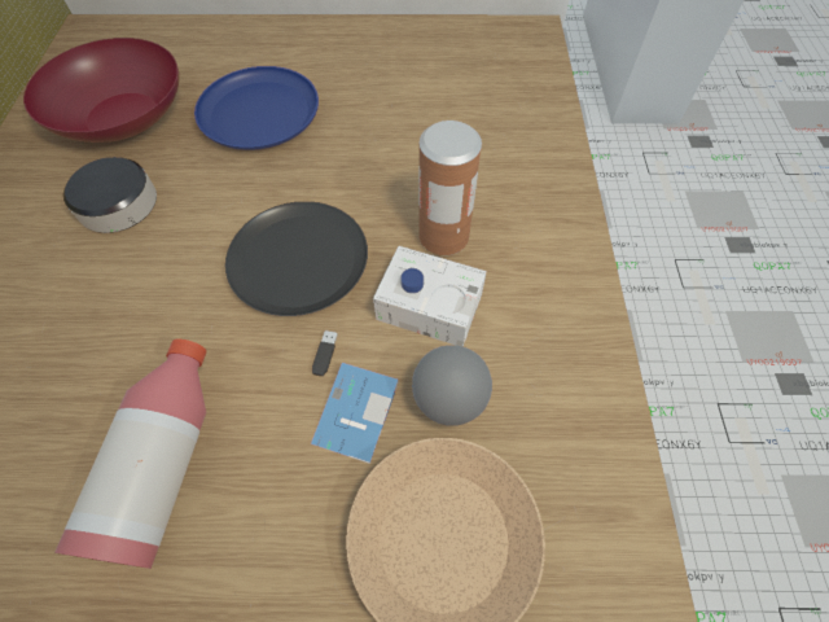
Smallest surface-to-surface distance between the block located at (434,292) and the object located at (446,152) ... 1.1 inches
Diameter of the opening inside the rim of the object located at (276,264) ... 5.6 inches
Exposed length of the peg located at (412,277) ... 0.4 inches
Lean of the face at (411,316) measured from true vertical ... 1°
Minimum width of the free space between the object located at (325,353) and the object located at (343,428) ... 0.5 inches
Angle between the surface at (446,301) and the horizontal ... 0°
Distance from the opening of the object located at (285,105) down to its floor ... 0.5 inches
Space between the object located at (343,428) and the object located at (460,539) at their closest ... 1.1 inches
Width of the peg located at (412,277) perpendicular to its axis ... 0.8 inches
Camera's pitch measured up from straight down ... 31°
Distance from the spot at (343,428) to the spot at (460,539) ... 5.1 inches
